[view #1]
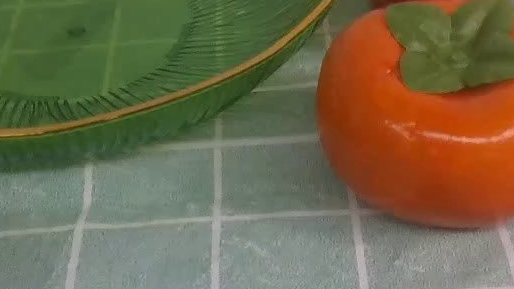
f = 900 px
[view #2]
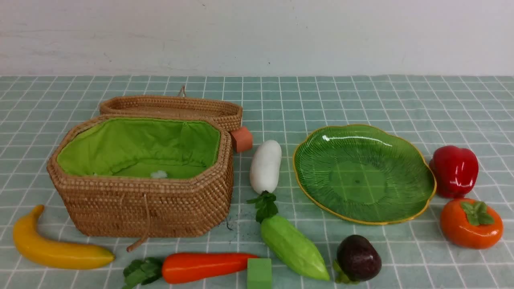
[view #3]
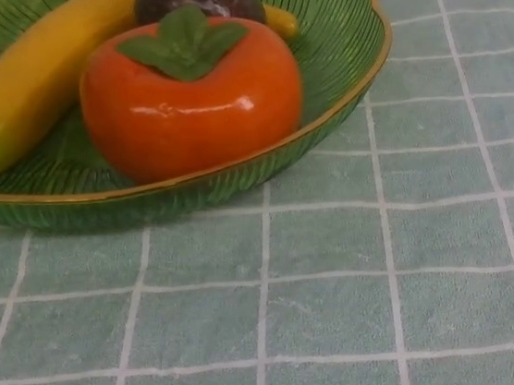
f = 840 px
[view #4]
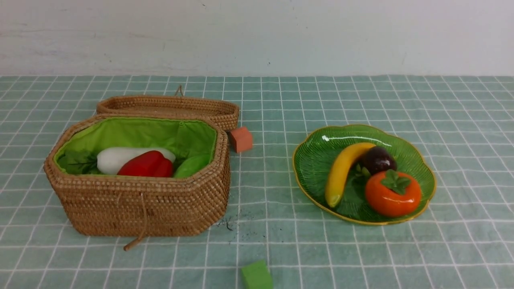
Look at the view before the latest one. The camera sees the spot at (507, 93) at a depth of 40.0 cm.
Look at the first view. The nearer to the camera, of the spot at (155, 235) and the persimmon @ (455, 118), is the persimmon @ (455, 118).
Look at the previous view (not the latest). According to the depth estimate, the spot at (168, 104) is 32.1 cm from the camera.
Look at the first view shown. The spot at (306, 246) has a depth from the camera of 30.3 cm.
